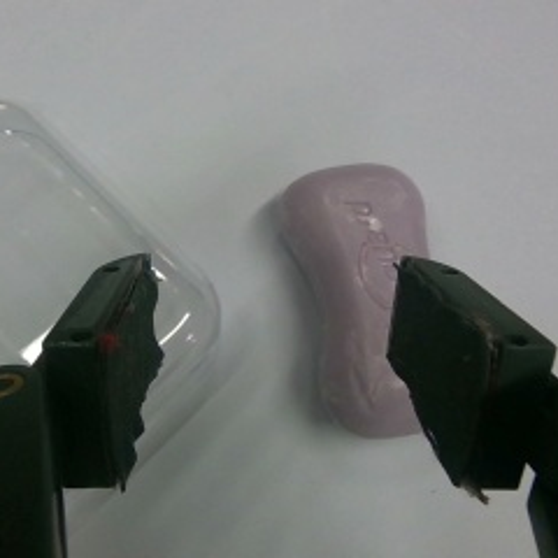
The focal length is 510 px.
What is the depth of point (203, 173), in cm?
20.2
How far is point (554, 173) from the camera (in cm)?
21.0
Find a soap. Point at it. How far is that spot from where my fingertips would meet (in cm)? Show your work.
Where the fingertips would meet: pixel (273, 288), depth: about 11.2 cm
Soap: pixel (363, 305), depth: about 15.2 cm
Ahead = object depth - fingertip depth = 15.2 - 11.2 = 4.0 cm
Right of the fingertips: about 3.1 cm
Down from the fingertips: about 0.6 cm
Total distance = sqrt(ahead^2 + right^2 + down^2) = sqrt(4.0^2 + 3.1^2 + 0.6^2) = 5.1 cm
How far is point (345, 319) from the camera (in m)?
0.15
